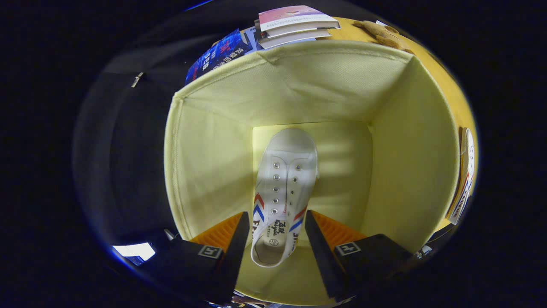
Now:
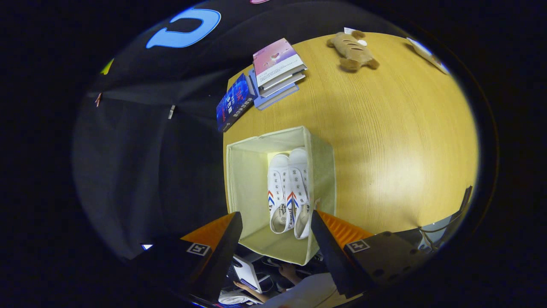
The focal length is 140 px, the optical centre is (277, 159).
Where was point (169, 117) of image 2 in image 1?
[133, 85]
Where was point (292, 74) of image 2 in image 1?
[317, 28]
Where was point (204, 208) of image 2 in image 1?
[163, 202]
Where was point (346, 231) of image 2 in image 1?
on the gripper
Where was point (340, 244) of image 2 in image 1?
on the gripper
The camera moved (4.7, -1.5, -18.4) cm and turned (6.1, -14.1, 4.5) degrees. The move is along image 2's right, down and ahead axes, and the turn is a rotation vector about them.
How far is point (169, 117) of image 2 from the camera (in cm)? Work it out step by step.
Match in image 1: (133, 85)
Lens distortion: too large to triangulate
Depth ≈ 72.3 cm
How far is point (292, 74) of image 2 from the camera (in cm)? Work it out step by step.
Match in image 1: (317, 28)
Lens distortion: too large to triangulate
Depth ≈ 33.2 cm
